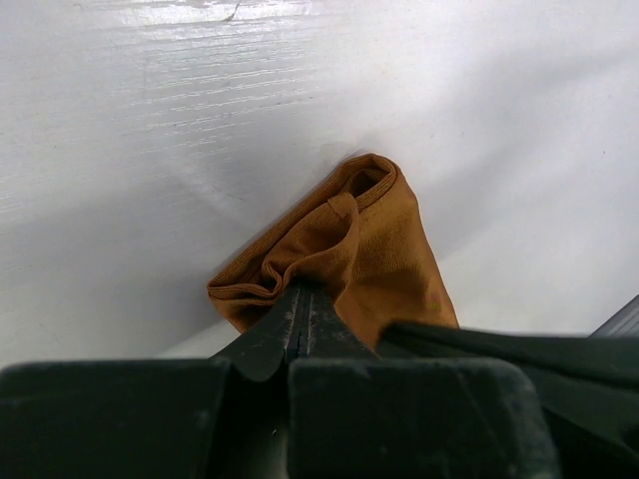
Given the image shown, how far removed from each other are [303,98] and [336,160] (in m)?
0.027

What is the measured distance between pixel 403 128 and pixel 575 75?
0.131 m

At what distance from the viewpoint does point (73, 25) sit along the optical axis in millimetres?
89

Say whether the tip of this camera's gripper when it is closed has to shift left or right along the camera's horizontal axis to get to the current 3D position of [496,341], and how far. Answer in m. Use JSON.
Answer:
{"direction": "right", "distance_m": 0.060}

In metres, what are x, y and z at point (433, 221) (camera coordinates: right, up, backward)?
(0.055, 0.012, -0.194)

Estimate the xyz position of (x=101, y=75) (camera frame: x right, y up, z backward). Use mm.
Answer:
(-54, 42, -95)

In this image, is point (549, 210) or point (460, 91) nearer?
point (460, 91)

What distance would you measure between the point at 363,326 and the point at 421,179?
2.82 inches

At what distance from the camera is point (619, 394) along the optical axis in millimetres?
96

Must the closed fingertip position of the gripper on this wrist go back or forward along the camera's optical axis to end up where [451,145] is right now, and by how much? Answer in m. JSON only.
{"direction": "forward", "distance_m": 0.030}

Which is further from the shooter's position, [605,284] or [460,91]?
[605,284]

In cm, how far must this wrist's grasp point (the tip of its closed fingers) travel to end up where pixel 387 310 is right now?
4.7

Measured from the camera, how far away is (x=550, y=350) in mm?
112

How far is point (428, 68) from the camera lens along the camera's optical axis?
0.154 metres

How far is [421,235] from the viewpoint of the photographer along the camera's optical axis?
0.165 m

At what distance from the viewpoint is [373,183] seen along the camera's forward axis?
151 mm

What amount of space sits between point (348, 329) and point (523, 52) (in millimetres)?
167

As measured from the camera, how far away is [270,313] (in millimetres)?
107

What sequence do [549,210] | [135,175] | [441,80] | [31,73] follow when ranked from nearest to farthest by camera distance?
1. [31,73]
2. [135,175]
3. [441,80]
4. [549,210]

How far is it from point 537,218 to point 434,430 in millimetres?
266

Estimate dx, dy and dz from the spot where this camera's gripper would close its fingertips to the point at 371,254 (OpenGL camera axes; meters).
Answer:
(0.026, 0.012, -0.007)

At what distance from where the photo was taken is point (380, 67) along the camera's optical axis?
0.141 meters

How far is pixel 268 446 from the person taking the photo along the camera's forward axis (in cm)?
6.1

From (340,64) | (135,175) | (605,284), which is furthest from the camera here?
(605,284)

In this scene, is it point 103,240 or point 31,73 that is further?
point 103,240

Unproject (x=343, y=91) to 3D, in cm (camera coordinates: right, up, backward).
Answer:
(0.8, 5.4, -13.6)

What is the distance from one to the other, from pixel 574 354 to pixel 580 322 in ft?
1.211
